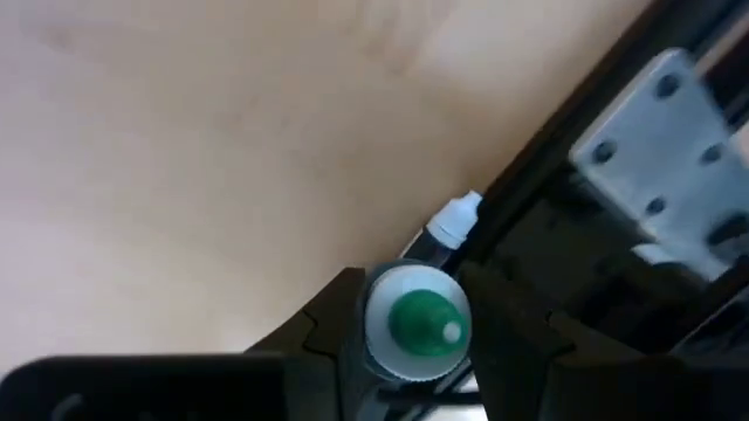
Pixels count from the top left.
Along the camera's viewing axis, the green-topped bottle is 81 millimeters out.
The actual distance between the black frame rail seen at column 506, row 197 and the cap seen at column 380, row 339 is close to 106 millimeters.
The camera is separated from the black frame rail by 166 millimeters.
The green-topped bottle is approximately 17 millimeters in width.
